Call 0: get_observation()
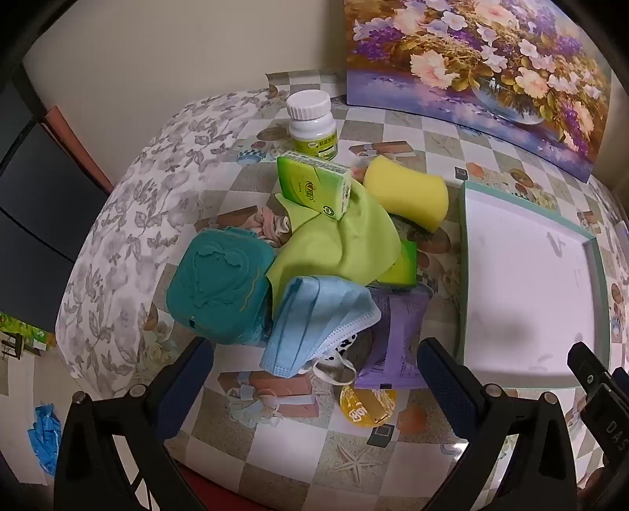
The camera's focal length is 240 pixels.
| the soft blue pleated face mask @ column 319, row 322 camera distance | 15 centimetres |
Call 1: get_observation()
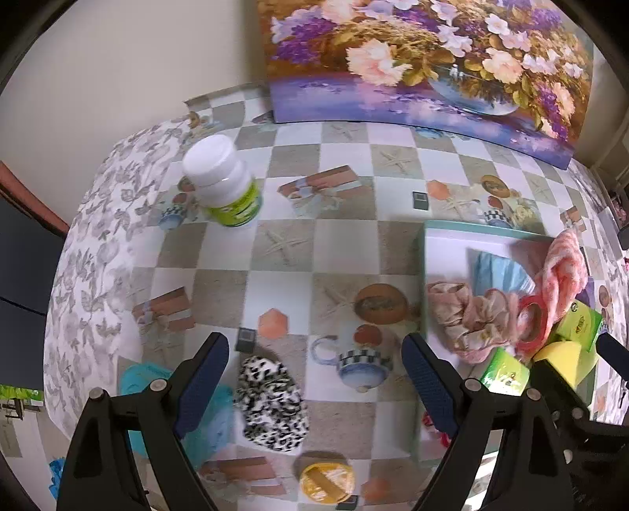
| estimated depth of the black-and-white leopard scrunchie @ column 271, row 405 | 17 centimetres |
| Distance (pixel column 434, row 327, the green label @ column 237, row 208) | 22 centimetres |
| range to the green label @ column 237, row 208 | 22 centimetres |
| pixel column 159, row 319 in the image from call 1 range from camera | 24 centimetres |
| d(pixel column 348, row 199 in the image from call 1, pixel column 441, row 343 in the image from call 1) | 18 centimetres |
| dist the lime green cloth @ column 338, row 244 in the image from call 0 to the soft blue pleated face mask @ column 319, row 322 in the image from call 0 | 7 centimetres |
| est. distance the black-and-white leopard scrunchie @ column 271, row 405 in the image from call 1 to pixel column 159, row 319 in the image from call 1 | 17 centimetres |
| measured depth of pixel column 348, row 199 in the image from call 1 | 26 centimetres |
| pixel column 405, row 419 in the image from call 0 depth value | 18 centimetres |
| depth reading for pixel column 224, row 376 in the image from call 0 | 22 centimetres |
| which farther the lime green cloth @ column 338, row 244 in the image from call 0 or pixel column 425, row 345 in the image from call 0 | The lime green cloth @ column 338, row 244 in the image from call 0 |
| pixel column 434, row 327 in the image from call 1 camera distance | 21 centimetres |
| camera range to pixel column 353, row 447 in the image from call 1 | 18 centimetres |
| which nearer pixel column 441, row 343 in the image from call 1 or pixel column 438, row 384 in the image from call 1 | Pixel column 438, row 384 in the image from call 1 |
